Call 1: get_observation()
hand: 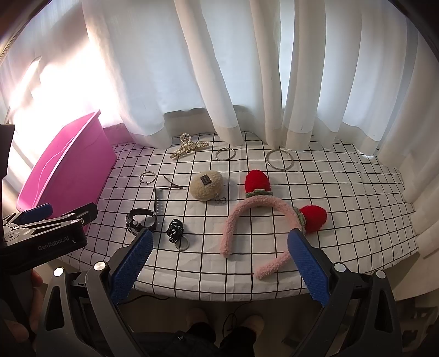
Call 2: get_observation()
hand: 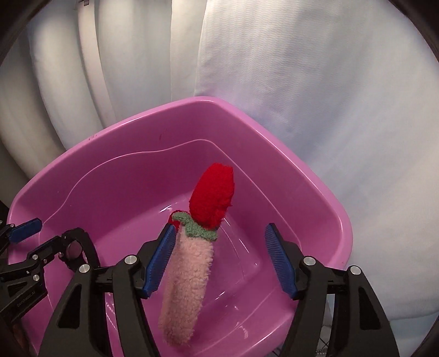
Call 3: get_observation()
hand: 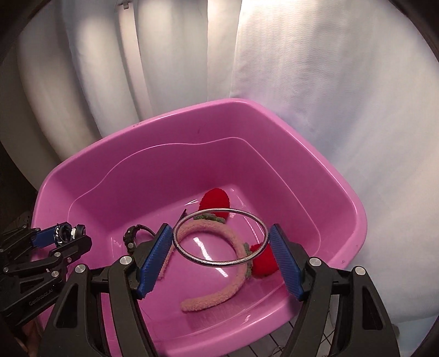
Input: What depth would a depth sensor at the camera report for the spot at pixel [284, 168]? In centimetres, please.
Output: 20.7 cm
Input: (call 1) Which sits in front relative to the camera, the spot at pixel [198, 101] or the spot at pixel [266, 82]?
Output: the spot at pixel [266, 82]
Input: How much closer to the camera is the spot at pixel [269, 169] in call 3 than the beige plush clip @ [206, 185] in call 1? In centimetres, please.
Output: 10.8 cm
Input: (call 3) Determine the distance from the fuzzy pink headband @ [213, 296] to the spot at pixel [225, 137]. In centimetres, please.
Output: 25.2 cm
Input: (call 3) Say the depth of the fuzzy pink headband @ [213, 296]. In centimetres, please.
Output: 21.5 cm
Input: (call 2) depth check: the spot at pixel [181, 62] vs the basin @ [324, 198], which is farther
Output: the spot at pixel [181, 62]
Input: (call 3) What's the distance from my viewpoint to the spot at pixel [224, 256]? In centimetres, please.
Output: 27.6 cm
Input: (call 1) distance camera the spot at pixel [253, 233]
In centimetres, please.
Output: 31.9 cm
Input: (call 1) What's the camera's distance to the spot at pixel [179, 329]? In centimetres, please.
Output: 74.5 cm
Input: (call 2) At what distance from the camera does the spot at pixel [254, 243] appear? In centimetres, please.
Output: 27.0 cm
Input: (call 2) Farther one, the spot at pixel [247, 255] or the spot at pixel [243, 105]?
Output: the spot at pixel [247, 255]
